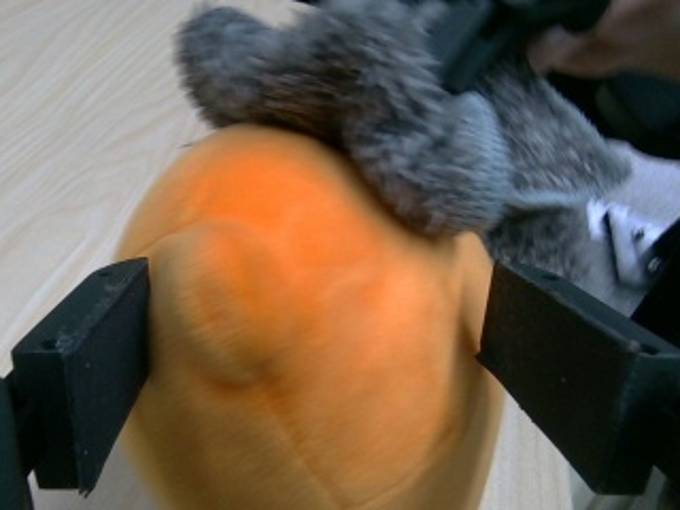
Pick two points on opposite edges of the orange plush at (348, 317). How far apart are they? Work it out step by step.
True size: about 6.9 cm
Edge pixels: (151, 317), (481, 317)
Apparent size = 481 - 151 = 330 px
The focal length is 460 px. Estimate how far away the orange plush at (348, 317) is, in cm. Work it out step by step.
Depth = focal length * true size / apparent size = 460 * 6.9 / 330 = 9.6 cm
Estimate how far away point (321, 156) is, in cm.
11.0
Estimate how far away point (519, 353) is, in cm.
8.6
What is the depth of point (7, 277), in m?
0.205
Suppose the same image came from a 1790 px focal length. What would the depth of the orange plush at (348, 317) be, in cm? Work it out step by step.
Depth = focal length * true size / apparent size = 1790 * 6.9 / 330 = 37.4 cm
